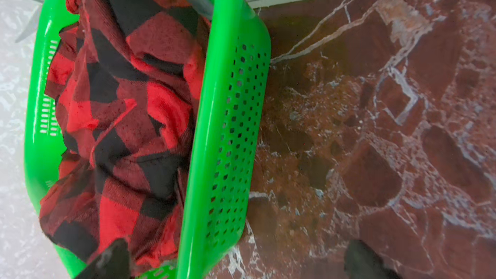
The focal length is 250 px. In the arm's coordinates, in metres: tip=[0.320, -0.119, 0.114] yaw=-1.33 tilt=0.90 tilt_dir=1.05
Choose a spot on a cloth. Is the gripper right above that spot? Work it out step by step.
Cloth: at (126, 69)
Where the gripper would land: (334, 198)
Gap right in the picture ≈ -0.104 m
Gap up in the picture ≈ 0.085 m
Picture right, in the arm's axes = (cos(yaw), sin(yaw)) = (cos(-1.33), sin(-1.33)) = (0.238, -0.971)
Picture up, in the arm's axes = (-sin(yaw), cos(yaw)) = (0.971, 0.238)
Move = gap right * picture right + gap up * picture up = -0.104 * (0.238, -0.971) + 0.085 * (0.971, 0.238) = (0.058, 0.121) m
New position = tip + move = (0.320, -0.119) + (0.058, 0.121) = (0.378, 0.002) m
Distance to move = sqrt(0.058^2 + 0.121^2) = 0.134 m
Lined up (within 0.02 m)? 0.134 >= 0.02, so no
